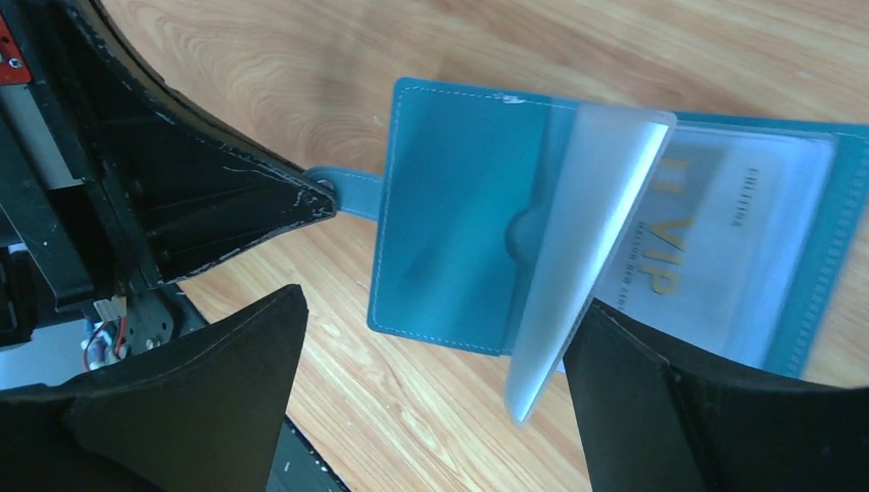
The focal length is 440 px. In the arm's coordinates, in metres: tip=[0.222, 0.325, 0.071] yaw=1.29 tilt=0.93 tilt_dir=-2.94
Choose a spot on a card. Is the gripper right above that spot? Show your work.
Card: at (717, 241)
Where the gripper would land: (456, 282)
Offset right in the picture ≈ 0.087 m
Offset up in the picture ≈ 0.018 m
Picture right, in the arm's axes = (cos(yaw), sin(yaw)) = (cos(1.29), sin(1.29)) = (0.277, 0.961)
Picture up, in the arm's axes = (-sin(yaw), cos(yaw)) = (-0.961, 0.277)
Move = offset right × picture right + offset up × picture up = 0.087 × (0.277, 0.961) + 0.018 × (-0.961, 0.277) = (0.007, 0.089) m
New position = tip + move = (0.222, 0.325) + (0.007, 0.089) = (0.229, 0.414) m
Length of the move = √(0.007² + 0.089²) = 0.089 m
Lined up (within 0.02 m)? 0.089 ≥ 0.02, so no
